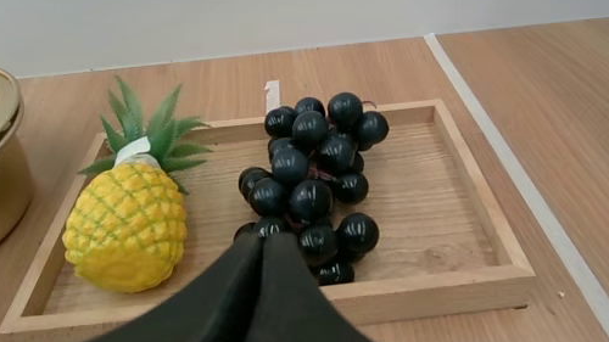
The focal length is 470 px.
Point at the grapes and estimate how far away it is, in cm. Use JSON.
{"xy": [314, 181], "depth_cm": 24.1}
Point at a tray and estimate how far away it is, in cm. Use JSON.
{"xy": [475, 285], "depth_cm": 22.7}
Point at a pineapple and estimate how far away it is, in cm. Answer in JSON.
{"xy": [128, 220], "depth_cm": 22.7}
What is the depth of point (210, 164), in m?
0.337
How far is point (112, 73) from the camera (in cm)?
47.7
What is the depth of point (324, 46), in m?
0.491
